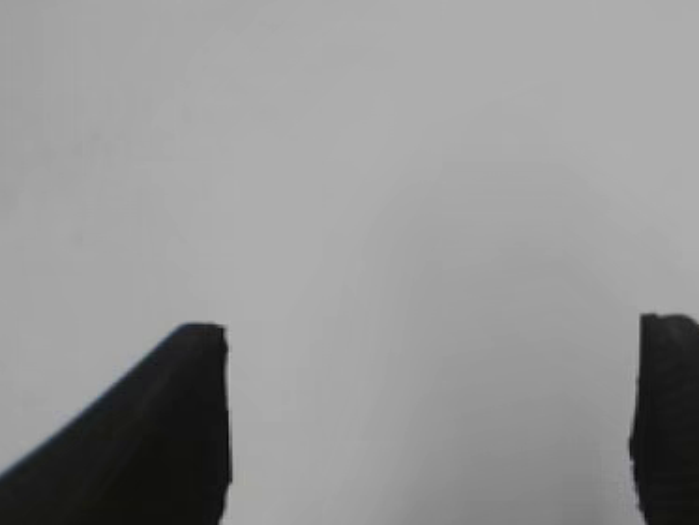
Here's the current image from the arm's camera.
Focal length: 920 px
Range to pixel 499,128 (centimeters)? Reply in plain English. Measured from the camera, pixel 499,128 is 44.6 cm away.
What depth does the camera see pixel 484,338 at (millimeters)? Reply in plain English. Pixel 484,338 is at a depth of 386 mm.
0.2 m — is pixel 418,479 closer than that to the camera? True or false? false
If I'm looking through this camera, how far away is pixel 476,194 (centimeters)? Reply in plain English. From the lens, pixel 476,194 is about 42.6 cm away.
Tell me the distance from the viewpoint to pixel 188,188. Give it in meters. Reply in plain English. The camera is separated from pixel 188,188 by 0.436 m.
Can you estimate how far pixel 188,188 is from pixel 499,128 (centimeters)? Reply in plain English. A straight line from pixel 499,128 to pixel 188,188 would be 15.2 cm long.
